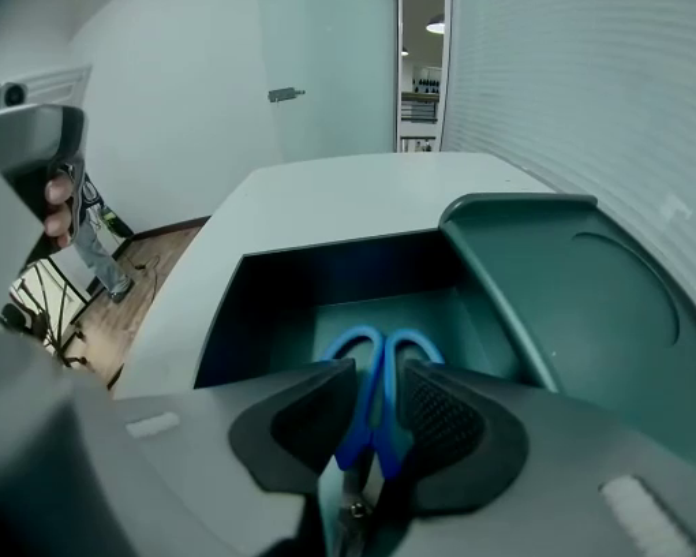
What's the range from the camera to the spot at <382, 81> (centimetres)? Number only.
117.0
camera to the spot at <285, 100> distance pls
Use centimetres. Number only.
115.3
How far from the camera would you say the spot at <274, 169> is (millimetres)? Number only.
434
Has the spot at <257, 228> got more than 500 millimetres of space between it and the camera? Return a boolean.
false
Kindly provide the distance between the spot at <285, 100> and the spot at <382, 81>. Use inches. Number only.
29.8
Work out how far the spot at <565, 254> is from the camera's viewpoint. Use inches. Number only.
3.1
